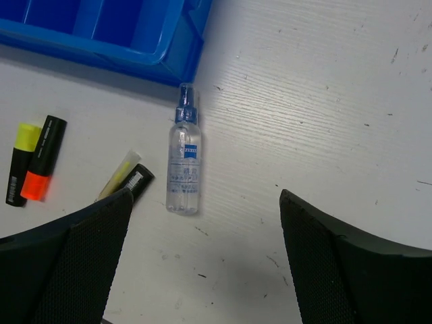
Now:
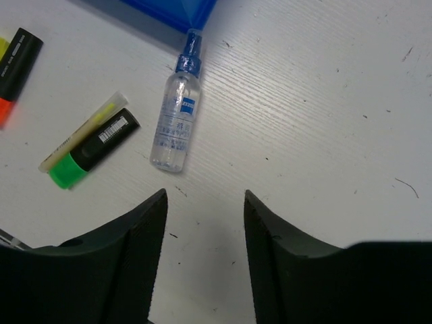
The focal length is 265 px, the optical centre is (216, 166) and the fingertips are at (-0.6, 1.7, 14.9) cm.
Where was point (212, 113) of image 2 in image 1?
[216, 152]
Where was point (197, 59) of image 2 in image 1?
[192, 108]
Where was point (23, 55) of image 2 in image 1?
[52, 136]
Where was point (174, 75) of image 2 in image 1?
[174, 126]
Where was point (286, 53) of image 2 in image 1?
[274, 83]
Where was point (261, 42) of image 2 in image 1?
[248, 79]
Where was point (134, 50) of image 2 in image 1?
[139, 111]
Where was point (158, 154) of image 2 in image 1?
[172, 201]
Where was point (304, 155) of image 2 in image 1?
[313, 175]
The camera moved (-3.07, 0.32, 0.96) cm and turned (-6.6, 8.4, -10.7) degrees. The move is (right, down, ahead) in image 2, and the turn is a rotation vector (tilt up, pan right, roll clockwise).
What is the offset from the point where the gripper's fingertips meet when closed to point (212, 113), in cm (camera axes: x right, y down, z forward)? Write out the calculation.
In image 1: (216, 152)
Lens distortion: small
With the camera's turn undone = (216, 152) rotated by (6.6, -8.4, 10.7) degrees = (182, 117)
Parallax in x = 182 − 212 = -30 px
Pixels from centre = 182 − 216 = -34 px
Depth = (focal length × move right − pixels from centre × move ahead) / parallax = (265 × (-3.07) − (-34) × 0.96) / (-30) = (-813.55 − (-32.64)) / (-30) = -780.91 / (-30) = 26.0 cm
Right of the camera = (x − centre x) × depth / focal length = (212 − 216) × 26.0 / 265 = -0.4 cm
Down from the camera = (y − centre y) × depth / focal length = (113 − 166) × 26.0 / 265 = -5.2 cm
Offset = (right, down, depth) − fingertips = (-0.4, -5.2, 26.0) − (-0.6, 1.7, 14.9) = (0.2, -6.9, 11.1) cm
Is that point where the fingertips would close? no
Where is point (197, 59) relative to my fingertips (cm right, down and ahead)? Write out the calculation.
In image 1: (192, 108)
Lens distortion: small
With the camera's turn undone = (192, 108) rotated by (6.6, -8.4, 10.7) degrees = (166, 66)
Parallax in x = 166 − 197 = -31 px
Pixels from centre = 166 − 216 = -50 px
Depth = (focal length × move right − pixels from centre × move ahead) / parallax = (265 × (-3.07) − (-50) × 0.96) / (-31) = (-813.55 − (-48)) / (-31) = -765.55 / (-31) = 24.7 cm
Right of the camera = (x − centre x) × depth / focal length = (197 − 216) × 24.7 / 265 = -1.8 cm
Down from the camera = (y − centre y) × depth / focal length = (59 − 166) × 24.7 / 265 = -10.0 cm
Offset = (right, down, depth) − fingertips = (-1.8, -10.0, 24.7) − (-0.6, 1.7, 14.9) = (-1.2, -11.7, 9.8) cm
Is that point where the fingertips would close? no
